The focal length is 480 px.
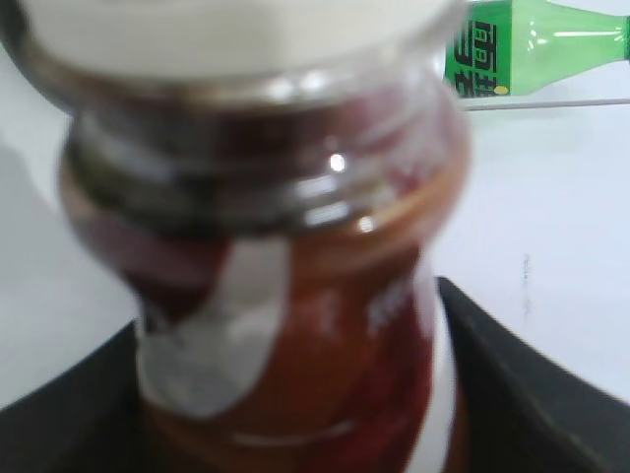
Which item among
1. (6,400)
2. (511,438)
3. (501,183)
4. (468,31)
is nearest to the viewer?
(511,438)

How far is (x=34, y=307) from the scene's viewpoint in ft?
0.543

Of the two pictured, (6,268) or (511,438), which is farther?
(6,268)

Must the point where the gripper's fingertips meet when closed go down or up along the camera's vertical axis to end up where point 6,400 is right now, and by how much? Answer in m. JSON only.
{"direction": "down", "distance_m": 0.033}

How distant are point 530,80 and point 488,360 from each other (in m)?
0.251

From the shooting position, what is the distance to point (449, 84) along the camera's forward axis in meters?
0.296

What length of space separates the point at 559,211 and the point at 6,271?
12.27 inches

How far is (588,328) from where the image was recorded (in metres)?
0.292

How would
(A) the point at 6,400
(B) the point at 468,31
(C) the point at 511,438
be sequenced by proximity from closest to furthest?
(C) the point at 511,438 → (A) the point at 6,400 → (B) the point at 468,31

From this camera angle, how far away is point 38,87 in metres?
0.172

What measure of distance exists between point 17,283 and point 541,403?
0.159 meters

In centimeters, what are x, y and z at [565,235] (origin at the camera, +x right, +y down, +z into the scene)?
(16.2, 1.1, 31.8)

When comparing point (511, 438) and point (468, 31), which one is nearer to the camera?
point (511, 438)

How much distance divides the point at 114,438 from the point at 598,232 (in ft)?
1.058

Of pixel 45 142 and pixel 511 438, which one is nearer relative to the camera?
pixel 511 438

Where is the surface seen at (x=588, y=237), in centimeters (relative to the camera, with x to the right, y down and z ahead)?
(17.5, 1.3, 31.5)

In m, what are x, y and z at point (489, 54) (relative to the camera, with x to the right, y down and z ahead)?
(0.098, -0.093, 0.277)

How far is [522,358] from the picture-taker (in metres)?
0.083

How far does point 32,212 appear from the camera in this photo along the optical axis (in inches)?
6.54

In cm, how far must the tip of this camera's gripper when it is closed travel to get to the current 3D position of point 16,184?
11.2

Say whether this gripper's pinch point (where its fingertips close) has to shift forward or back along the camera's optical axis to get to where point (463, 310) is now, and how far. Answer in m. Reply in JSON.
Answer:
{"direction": "back", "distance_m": 0.021}

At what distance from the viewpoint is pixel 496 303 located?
31.2cm

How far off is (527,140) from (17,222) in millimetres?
319

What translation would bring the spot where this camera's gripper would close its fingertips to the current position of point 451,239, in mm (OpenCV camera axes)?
(95, -10, 218)

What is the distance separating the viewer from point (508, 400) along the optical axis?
73 mm

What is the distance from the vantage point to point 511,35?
272 mm

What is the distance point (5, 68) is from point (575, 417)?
18.0cm
